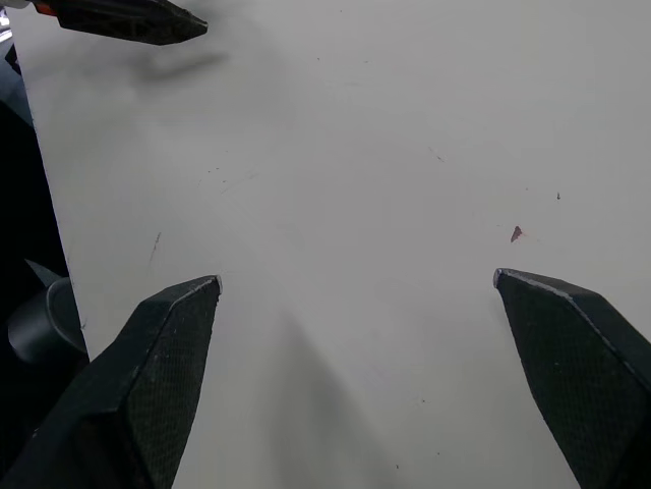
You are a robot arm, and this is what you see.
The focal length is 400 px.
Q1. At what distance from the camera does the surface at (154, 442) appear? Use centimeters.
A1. It's about 6.4 centimeters away.

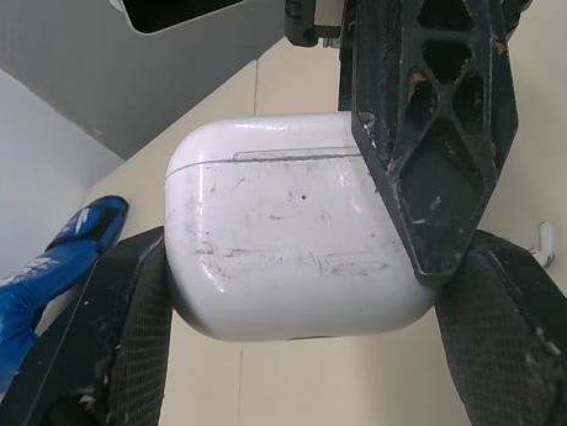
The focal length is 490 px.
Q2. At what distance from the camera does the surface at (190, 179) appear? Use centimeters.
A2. It's about 8.8 centimeters away.

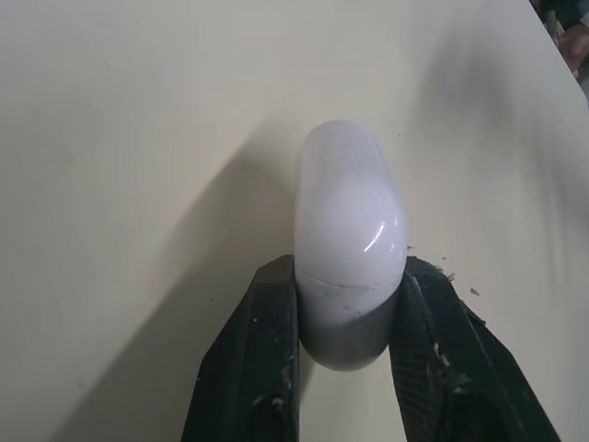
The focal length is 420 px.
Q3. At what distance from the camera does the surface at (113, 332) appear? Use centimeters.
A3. It's about 8.4 centimeters away.

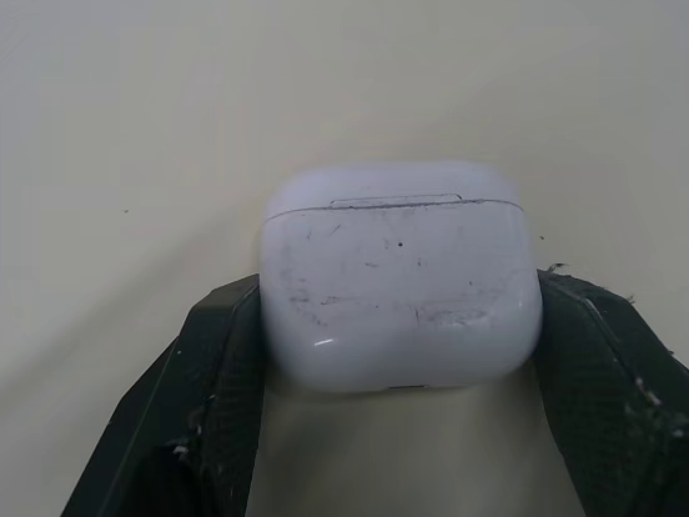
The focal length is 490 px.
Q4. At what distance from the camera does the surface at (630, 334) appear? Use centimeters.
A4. It's about 6.7 centimeters away.

